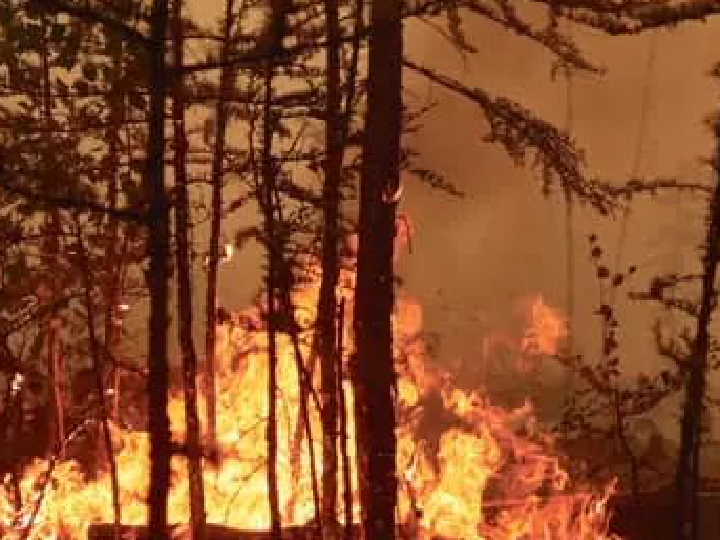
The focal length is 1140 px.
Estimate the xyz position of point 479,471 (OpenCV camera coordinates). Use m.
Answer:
(1.25, 2.10, 11.84)

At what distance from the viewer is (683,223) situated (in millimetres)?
66676

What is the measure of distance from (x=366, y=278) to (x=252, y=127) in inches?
137

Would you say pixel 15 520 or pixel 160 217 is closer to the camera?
pixel 160 217

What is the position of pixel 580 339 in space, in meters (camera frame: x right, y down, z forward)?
(15.33, 4.82, 78.82)

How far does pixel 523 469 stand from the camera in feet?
40.4

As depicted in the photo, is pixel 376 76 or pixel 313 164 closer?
pixel 313 164

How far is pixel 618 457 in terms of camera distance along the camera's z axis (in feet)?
27.0

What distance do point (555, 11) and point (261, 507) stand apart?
5883 mm

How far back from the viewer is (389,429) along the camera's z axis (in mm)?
10542

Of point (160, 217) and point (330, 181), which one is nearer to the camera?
point (160, 217)

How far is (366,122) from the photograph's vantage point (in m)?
11.2

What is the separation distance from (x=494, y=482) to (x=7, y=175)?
35.0 feet

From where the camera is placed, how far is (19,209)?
719 centimetres

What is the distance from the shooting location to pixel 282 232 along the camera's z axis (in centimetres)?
767

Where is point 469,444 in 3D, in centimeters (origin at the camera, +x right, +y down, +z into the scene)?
(114, 182, 1192)

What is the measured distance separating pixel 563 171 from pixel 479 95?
3.69 feet

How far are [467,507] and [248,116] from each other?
5.66 m

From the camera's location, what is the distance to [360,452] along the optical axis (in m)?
10.5

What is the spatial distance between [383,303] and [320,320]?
1660mm

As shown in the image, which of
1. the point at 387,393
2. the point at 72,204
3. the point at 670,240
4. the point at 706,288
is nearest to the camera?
the point at 72,204

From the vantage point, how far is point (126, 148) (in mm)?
9256

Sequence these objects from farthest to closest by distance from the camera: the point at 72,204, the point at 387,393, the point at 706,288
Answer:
1. the point at 387,393
2. the point at 706,288
3. the point at 72,204
